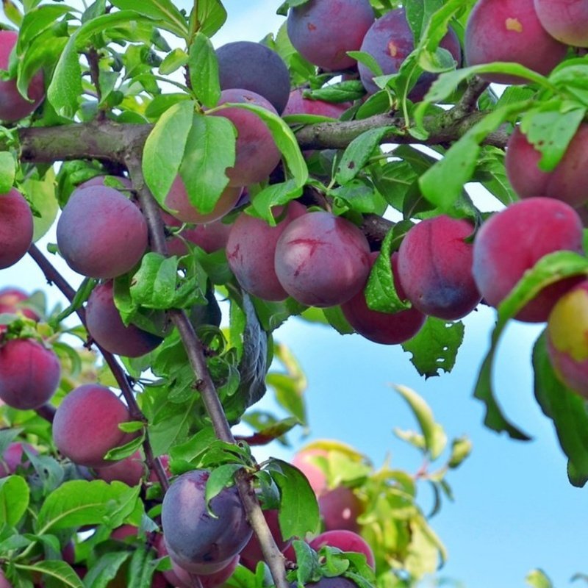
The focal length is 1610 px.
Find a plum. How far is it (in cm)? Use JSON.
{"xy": [524, 251], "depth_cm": 67.4}
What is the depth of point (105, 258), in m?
0.911
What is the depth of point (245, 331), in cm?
100.5
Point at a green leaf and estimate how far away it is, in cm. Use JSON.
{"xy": [461, 160], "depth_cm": 69.1}
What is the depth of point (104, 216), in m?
0.911
